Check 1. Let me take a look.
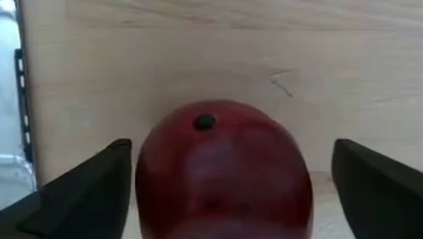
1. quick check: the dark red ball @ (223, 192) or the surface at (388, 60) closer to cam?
The dark red ball @ (223, 192).
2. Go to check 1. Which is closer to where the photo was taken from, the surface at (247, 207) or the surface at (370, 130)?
The surface at (247, 207).
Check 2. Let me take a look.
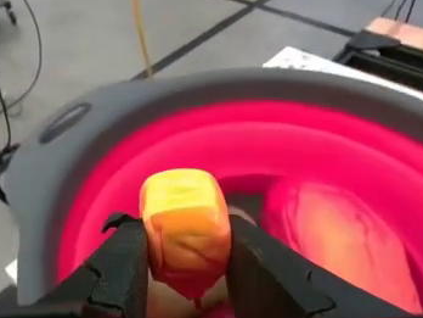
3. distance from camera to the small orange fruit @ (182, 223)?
3.7 in.
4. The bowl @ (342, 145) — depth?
8.7 in.
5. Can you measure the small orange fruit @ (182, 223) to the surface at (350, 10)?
116.7 in.
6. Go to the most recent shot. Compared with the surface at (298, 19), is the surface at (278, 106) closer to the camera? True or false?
True.
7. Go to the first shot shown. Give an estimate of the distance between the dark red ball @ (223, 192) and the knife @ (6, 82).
2.9 in.
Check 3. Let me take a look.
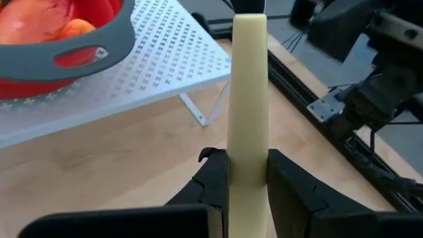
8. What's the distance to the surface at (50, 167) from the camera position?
12.7 in.
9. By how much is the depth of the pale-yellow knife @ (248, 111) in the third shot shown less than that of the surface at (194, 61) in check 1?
0.8 in.
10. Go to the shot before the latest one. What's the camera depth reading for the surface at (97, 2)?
109.1 in.
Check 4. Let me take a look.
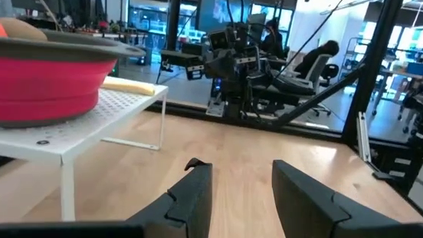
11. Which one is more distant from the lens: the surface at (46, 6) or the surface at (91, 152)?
The surface at (46, 6).
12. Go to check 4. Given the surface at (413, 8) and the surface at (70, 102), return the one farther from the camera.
The surface at (413, 8).
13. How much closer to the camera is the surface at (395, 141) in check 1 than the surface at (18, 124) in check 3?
2.8 in.
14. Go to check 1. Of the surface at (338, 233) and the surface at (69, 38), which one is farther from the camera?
The surface at (338, 233).
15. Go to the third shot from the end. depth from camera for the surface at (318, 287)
2.7 in.
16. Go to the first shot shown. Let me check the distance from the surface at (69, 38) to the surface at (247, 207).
2.7 in.
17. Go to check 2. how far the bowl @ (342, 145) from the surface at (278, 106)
1.5 in.
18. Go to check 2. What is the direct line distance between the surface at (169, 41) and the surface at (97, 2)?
30.7 in.
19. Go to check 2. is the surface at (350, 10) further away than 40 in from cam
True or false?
True.
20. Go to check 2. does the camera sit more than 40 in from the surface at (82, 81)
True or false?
True.
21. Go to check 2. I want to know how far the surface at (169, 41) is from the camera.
95.2 in.
